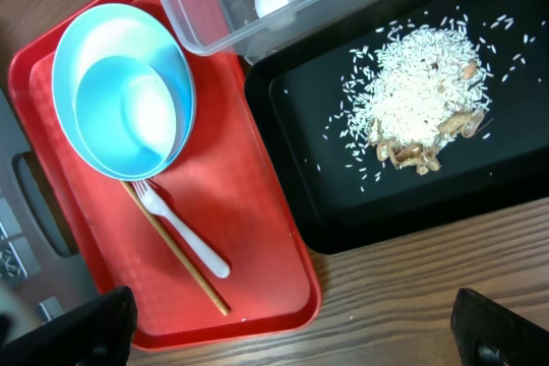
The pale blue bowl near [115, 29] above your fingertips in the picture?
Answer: yes
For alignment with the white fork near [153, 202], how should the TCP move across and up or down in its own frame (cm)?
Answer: 16.7 cm to the left; 11.1 cm down
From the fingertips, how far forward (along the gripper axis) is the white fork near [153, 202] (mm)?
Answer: around 268 mm
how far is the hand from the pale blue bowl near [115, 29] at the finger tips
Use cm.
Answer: around 36.5 cm
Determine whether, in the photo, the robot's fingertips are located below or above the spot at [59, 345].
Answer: above
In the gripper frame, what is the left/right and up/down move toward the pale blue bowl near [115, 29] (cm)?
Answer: 18.9 cm to the left; 7.4 cm up
